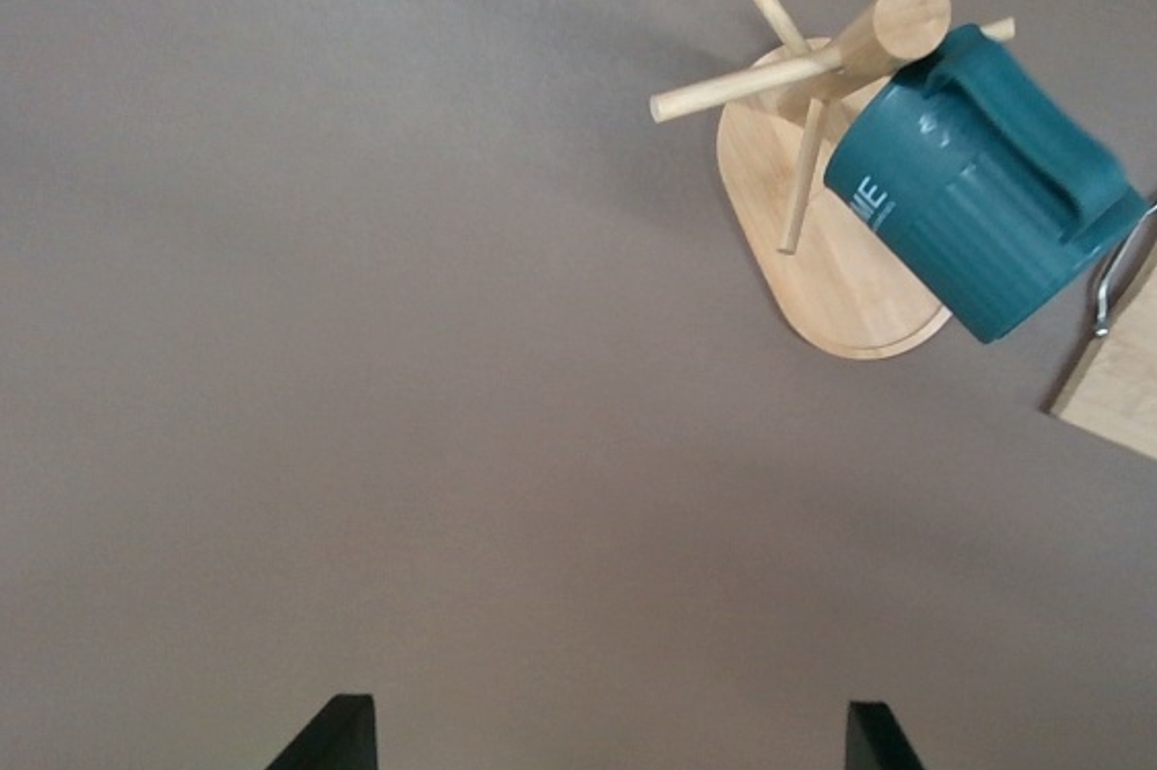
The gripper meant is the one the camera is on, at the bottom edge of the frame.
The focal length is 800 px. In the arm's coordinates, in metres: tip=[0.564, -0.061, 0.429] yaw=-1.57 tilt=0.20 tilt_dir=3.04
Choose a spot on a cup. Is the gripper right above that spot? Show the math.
Cup: at (985, 188)
Where the gripper would land: (661, 363)
Error right in the picture ≈ 0.123 m
Error up in the picture ≈ 0.113 m
Picture right, in the arm's axes = (cos(yaw), sin(yaw)) = (cos(-1.57), sin(-1.57)) = (0.001, -1.000)
Picture up, in the arm's axes = (-sin(yaw), cos(yaw)) = (1.000, 0.001)
Move = error right × picture right + error up × picture up = 0.123 × (0.001, -1.000) + 0.113 × (1.000, 0.001) = (0.113, -0.123) m
Target = tip + move = (0.564, -0.061) + (0.113, -0.123) = (0.677, -0.184) m
Length of the move = √(0.113² + (-0.123)²) = 0.167 m
Lined up (within 0.02 m)? 0.167 ≥ 0.02, so no
